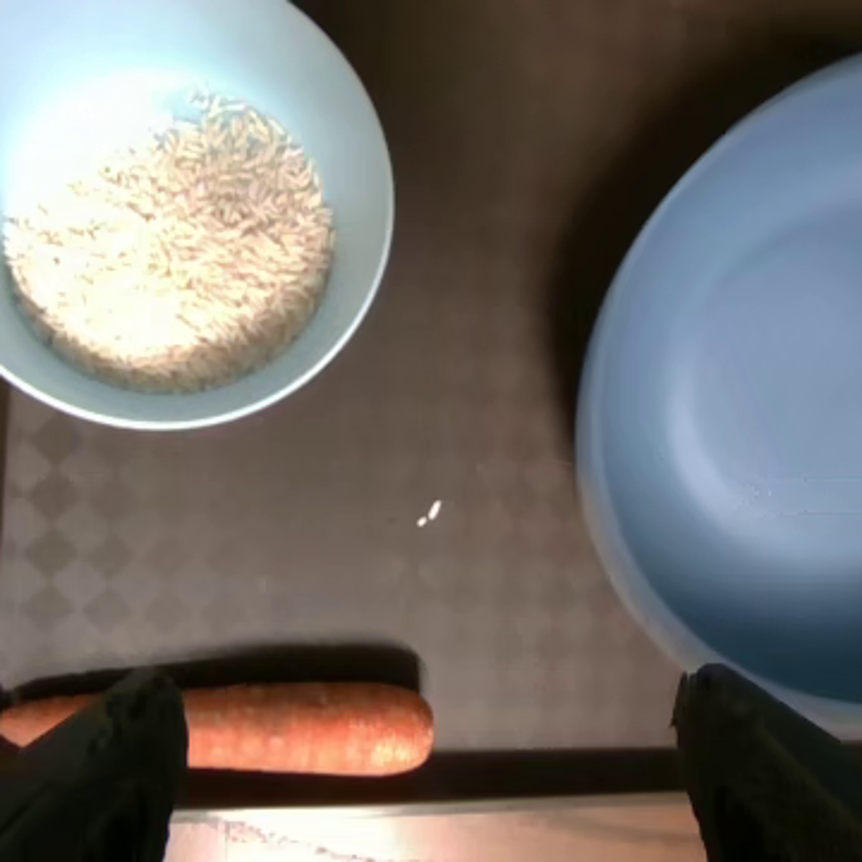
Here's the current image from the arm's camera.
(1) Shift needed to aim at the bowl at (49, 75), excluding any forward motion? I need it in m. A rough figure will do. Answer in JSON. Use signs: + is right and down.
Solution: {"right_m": -0.10, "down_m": -0.07}
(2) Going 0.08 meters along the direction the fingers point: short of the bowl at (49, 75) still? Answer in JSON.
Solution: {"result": true}
